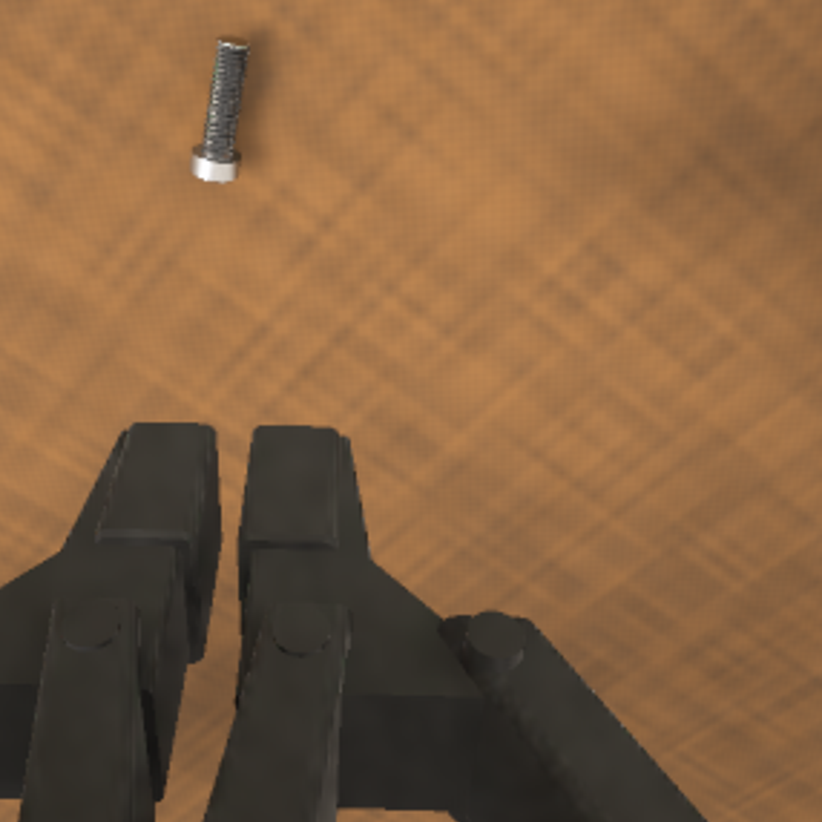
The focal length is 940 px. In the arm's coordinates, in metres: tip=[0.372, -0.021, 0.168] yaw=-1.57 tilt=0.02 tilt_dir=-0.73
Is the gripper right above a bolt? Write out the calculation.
Bolt: at (222, 116)
Spot straight below the gripper: (276, 177)
Gap right in the picture ≈ -0.009 m
Gap up in the picture ≈ 0.015 m
Picture right, in the arm's axes = (cos(yaw), sin(yaw)) = (cos(-1.57), sin(-1.57)) = (0.001, -1.000)
Picture up, in the arm's axes = (-sin(yaw), cos(yaw)) = (1.000, 0.001)
Move = gap right × picture right + gap up × picture up = -0.009 × (0.001, -1.000) + 0.015 × (1.000, 0.001) = (0.015, 0.009) m
New position = tip + move = (0.372, -0.021) + (0.015, 0.009) = (0.387, -0.012) m
Length of the move = √(0.015² + 0.009²) = 0.017 m
Lined up (within 0.02 m)? 0.017 < 0.02, so yes
